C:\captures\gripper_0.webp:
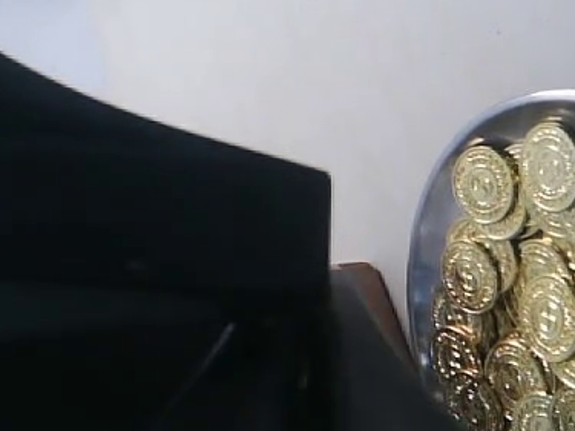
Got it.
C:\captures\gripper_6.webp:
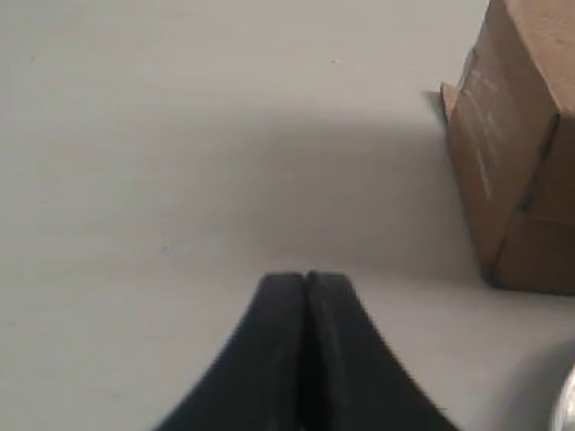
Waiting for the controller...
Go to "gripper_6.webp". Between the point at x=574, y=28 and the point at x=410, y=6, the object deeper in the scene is the point at x=410, y=6.
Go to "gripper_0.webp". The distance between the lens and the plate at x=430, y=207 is 14.1 inches.
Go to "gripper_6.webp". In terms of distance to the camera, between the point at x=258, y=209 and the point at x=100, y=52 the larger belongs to the point at x=100, y=52.
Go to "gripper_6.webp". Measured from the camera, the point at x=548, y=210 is 13.4 inches away.
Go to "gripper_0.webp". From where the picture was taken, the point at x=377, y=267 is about 17.2 inches away.
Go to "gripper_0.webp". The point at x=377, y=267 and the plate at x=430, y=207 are 3.5 inches apart.
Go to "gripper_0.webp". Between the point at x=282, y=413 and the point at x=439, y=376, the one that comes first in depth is the point at x=282, y=413.
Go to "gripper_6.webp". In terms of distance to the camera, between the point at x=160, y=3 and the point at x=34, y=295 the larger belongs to the point at x=160, y=3.
